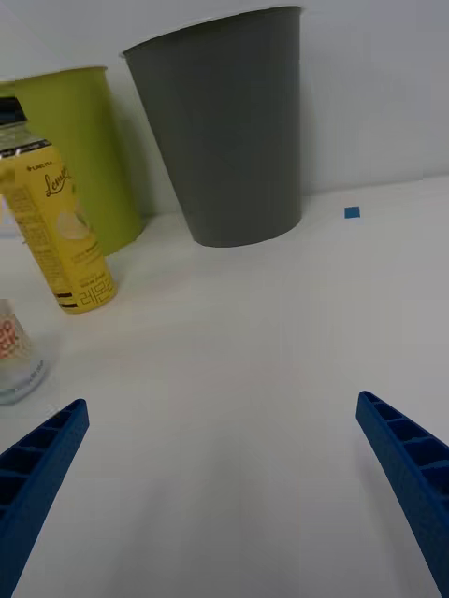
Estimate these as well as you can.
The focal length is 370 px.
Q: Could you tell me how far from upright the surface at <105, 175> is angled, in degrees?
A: 5
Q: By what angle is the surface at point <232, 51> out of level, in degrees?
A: 79
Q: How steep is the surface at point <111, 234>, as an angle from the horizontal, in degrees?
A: 88
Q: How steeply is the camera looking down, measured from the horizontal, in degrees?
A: 30
